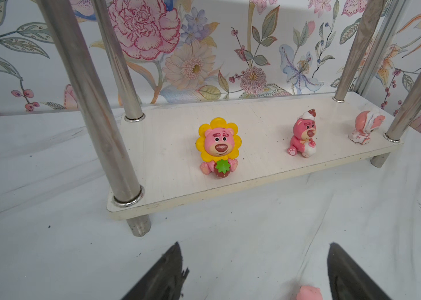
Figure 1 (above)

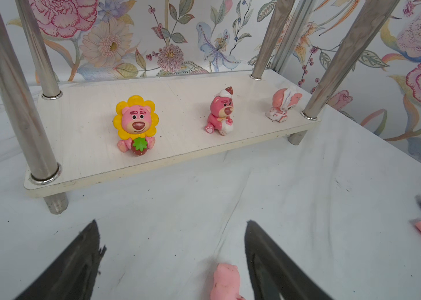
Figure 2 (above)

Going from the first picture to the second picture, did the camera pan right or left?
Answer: Right
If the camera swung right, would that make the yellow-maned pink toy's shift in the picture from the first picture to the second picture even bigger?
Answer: Yes
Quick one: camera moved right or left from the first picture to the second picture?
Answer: Right
